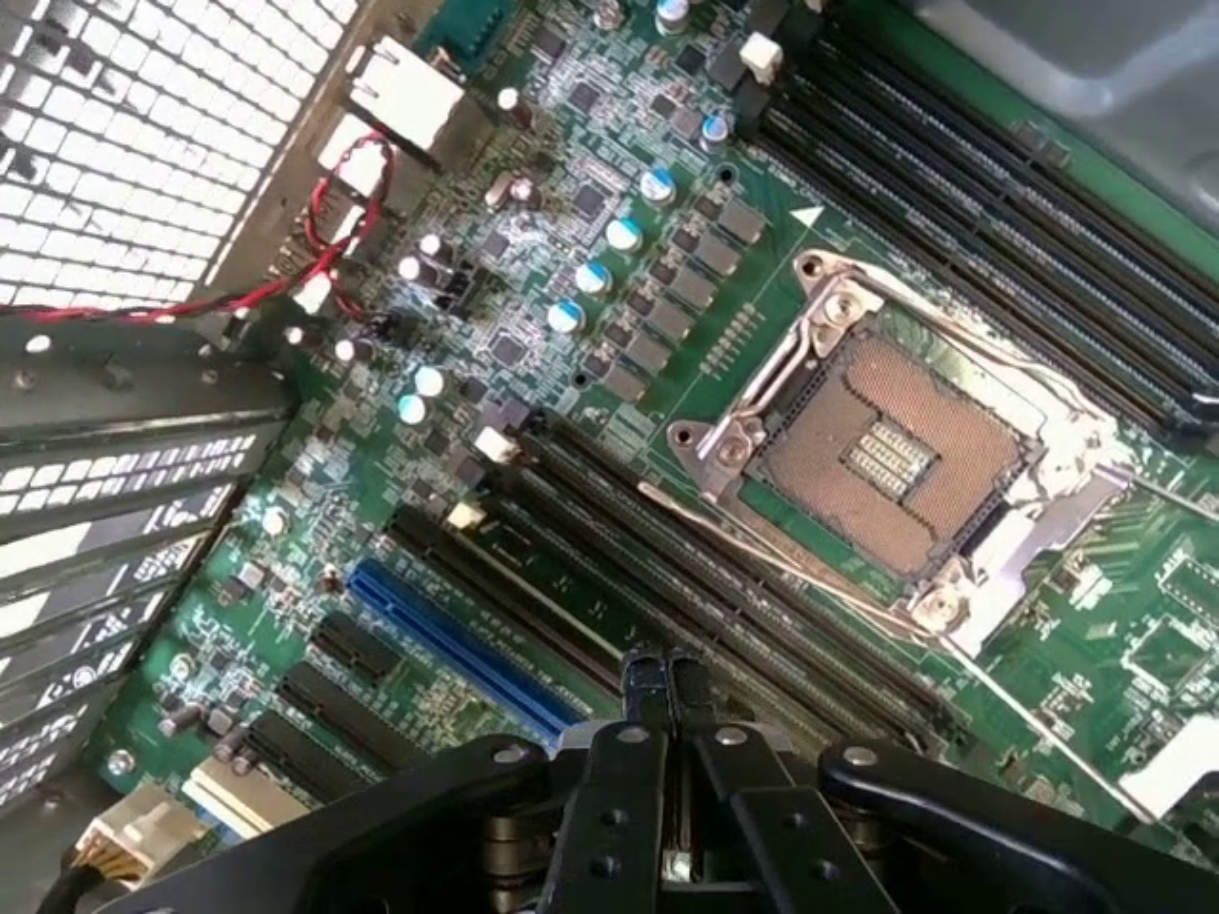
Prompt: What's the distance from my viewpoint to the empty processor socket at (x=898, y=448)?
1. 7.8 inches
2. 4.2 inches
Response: 1

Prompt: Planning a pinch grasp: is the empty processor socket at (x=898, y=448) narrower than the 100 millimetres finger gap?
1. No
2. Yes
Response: 2

